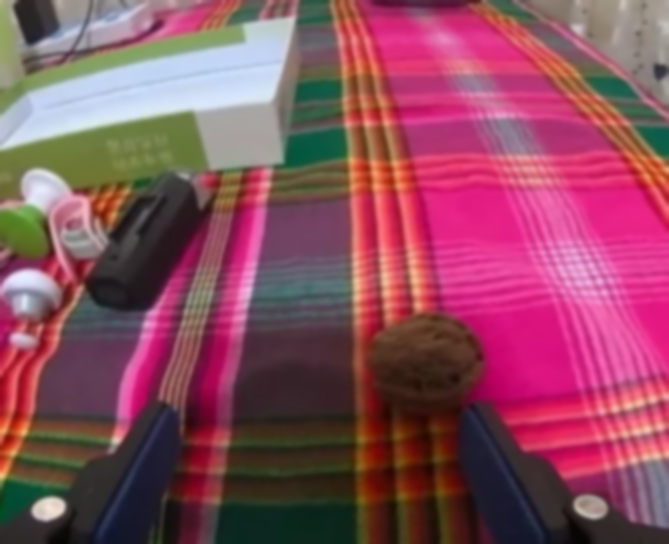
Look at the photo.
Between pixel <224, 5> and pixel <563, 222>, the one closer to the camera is pixel <563, 222>.
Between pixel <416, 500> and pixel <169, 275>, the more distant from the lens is pixel <169, 275>.
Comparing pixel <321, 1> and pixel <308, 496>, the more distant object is pixel <321, 1>.
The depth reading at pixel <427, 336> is 12.1 cm.
